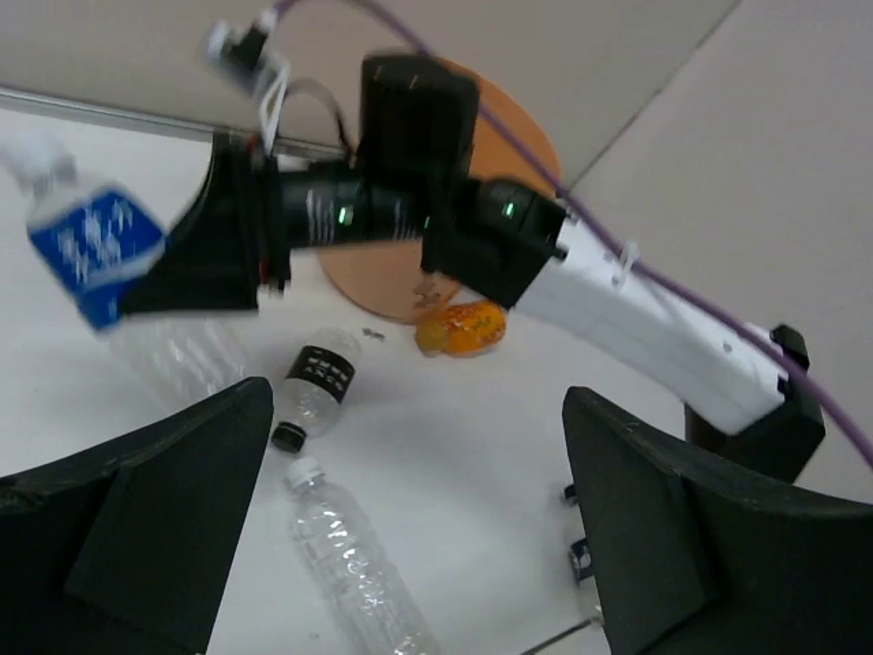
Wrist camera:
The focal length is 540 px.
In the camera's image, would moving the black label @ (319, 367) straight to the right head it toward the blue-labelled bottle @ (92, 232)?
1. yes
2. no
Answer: 2.
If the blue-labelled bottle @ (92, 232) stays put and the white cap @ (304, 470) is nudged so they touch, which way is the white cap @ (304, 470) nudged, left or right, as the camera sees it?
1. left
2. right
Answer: 1.
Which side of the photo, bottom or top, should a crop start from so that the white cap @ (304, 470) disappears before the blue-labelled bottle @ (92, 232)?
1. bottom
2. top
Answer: 1.
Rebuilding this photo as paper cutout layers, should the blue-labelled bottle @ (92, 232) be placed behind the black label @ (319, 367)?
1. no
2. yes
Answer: 1.
